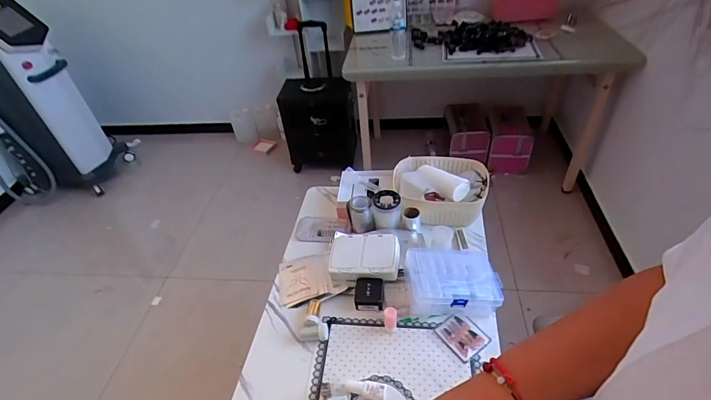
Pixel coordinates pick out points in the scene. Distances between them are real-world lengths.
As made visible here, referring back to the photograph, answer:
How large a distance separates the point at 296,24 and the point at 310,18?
0.17m

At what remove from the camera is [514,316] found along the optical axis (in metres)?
1.50

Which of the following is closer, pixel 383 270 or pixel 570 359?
pixel 570 359

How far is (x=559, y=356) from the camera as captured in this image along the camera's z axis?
1.305 ft

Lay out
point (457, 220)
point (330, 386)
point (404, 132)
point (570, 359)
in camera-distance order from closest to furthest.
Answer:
point (570, 359) → point (330, 386) → point (457, 220) → point (404, 132)

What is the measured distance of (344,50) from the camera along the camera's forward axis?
2.03 metres

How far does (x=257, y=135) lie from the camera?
2584 millimetres

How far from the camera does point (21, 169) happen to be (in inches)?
86.67

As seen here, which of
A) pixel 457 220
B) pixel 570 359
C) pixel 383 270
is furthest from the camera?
pixel 457 220

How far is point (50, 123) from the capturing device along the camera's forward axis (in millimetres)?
2077

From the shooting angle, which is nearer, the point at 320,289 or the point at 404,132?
the point at 320,289

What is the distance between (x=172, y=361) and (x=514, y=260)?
146.6 centimetres

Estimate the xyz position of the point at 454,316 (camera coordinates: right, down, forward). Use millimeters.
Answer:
(183, 217, 714)

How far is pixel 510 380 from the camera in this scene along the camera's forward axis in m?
0.39

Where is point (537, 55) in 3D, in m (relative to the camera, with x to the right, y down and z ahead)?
(0.710, -0.565, 1.504)

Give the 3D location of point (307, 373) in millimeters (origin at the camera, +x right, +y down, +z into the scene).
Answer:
(-83, 300, 667)

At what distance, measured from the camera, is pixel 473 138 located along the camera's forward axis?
2013 mm

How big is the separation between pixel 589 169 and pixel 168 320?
199.1cm

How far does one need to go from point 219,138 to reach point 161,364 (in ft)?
5.27

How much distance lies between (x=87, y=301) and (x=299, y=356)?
5.524 ft

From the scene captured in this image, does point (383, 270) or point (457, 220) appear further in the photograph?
point (457, 220)

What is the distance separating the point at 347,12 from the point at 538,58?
111.8 cm

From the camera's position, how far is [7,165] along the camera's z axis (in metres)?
2.15
